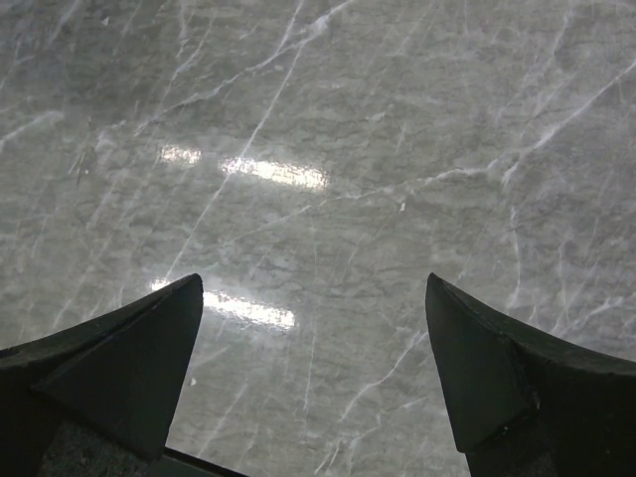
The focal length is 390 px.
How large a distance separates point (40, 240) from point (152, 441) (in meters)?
0.411

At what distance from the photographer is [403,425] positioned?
0.342m

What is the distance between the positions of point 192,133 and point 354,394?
292mm

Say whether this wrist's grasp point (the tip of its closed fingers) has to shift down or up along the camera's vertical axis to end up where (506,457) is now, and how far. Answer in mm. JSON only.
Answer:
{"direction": "down", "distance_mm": 29}

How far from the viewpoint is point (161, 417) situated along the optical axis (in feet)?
0.376

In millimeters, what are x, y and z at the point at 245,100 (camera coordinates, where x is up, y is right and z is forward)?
(130, -77, 374)

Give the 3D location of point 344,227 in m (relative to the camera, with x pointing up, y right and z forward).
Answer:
(0.009, 0.017, 0.354)

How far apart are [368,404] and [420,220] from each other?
0.562 feet

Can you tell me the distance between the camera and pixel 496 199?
32.8 cm

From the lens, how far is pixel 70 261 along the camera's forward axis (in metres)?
0.413

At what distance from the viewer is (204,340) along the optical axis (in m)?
0.381

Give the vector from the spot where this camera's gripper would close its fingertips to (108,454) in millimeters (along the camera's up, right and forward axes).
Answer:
(-31, -44, -62)

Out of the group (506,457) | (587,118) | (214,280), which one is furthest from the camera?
(214,280)

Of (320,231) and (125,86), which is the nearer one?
(320,231)

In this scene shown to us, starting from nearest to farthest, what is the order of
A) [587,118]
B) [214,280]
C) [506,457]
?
[506,457] < [587,118] < [214,280]

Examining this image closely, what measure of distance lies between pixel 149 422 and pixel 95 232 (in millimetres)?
360

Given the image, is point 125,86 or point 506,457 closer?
point 506,457

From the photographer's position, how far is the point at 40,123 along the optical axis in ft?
1.384

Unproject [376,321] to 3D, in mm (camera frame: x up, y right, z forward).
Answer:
(-75, 45, 348)

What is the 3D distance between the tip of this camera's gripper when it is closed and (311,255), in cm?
21.1

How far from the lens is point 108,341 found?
87 mm

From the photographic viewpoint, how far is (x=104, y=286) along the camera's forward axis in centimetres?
40.4

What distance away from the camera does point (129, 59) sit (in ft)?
1.312

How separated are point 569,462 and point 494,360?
0.081 ft

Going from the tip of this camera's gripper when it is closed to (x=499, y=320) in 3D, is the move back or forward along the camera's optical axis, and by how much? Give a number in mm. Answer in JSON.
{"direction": "back", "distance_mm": 49}

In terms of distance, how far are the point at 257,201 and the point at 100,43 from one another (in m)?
0.245
